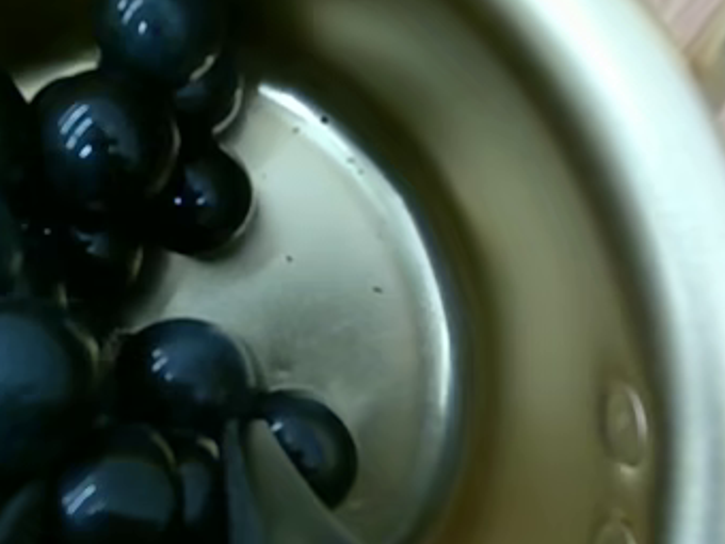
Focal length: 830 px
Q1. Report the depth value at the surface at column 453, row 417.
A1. 6 in.

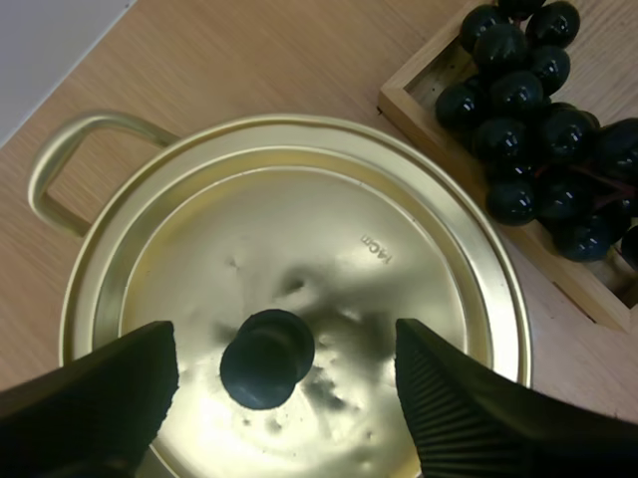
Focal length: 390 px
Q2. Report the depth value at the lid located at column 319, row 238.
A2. 6 in.

